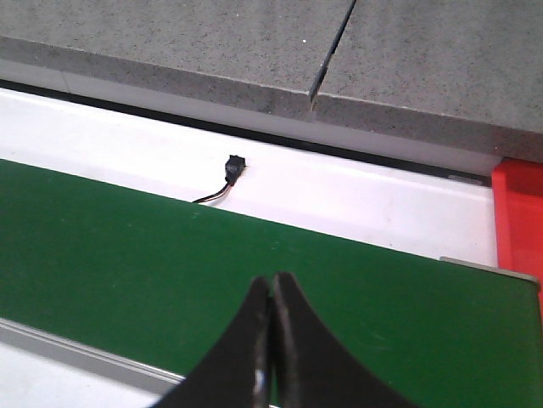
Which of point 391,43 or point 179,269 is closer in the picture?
point 179,269

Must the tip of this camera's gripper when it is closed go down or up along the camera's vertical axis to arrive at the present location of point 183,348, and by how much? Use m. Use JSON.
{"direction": "down", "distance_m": 0.081}

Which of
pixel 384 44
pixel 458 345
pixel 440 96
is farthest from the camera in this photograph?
pixel 384 44

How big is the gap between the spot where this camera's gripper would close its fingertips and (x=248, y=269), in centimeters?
23.8

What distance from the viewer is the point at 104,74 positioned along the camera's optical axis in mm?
550

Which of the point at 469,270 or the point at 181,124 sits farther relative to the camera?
the point at 181,124

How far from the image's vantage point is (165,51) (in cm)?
53.3

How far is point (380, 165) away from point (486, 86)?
14.6 centimetres

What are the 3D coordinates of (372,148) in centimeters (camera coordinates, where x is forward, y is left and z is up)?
(52.6, -13.1, 5.8)

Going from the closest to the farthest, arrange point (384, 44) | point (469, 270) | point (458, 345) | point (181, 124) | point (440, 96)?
1. point (458, 345)
2. point (469, 270)
3. point (440, 96)
4. point (384, 44)
5. point (181, 124)

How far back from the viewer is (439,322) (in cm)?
32.0

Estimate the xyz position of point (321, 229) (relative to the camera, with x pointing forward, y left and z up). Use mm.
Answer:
(463, -59, -39)

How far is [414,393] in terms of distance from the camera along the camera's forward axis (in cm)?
28.7

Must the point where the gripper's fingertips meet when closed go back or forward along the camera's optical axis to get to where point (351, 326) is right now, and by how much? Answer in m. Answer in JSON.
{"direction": "forward", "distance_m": 0.201}

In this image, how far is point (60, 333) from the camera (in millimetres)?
317

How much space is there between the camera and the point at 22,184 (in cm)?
41.7

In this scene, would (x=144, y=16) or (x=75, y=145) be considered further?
(x=144, y=16)

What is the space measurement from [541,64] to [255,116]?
356 mm

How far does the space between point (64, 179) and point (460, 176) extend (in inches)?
17.73

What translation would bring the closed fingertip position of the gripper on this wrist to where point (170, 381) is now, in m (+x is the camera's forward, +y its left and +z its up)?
(0.186, 0.074, -0.102)

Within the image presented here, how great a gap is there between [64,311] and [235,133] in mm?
323

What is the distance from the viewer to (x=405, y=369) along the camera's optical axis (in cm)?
29.8

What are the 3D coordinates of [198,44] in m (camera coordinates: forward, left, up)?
(0.545, 0.092, 0.194)

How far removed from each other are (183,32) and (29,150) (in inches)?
10.03

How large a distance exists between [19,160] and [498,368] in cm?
56.1

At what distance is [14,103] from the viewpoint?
615 mm

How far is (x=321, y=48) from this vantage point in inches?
21.34
